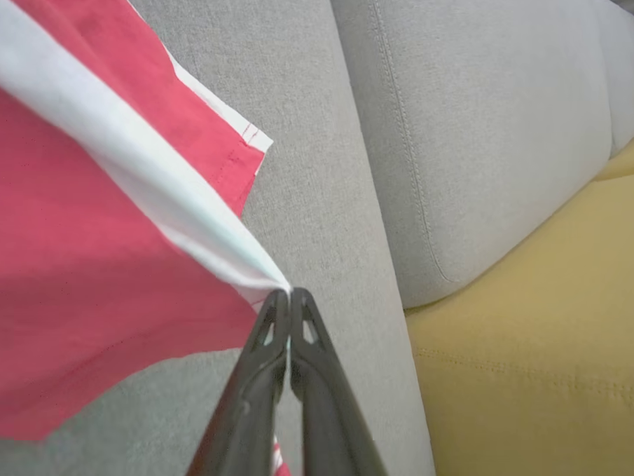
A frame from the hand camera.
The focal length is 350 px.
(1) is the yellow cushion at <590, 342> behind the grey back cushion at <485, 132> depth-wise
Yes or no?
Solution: no
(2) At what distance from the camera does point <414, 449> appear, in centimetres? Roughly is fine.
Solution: around 35 cm
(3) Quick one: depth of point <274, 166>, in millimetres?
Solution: around 237 mm
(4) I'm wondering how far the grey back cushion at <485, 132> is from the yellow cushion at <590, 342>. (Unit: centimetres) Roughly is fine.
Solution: around 29 cm
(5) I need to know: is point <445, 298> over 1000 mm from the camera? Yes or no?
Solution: no
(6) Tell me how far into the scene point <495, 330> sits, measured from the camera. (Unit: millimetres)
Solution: around 434 mm
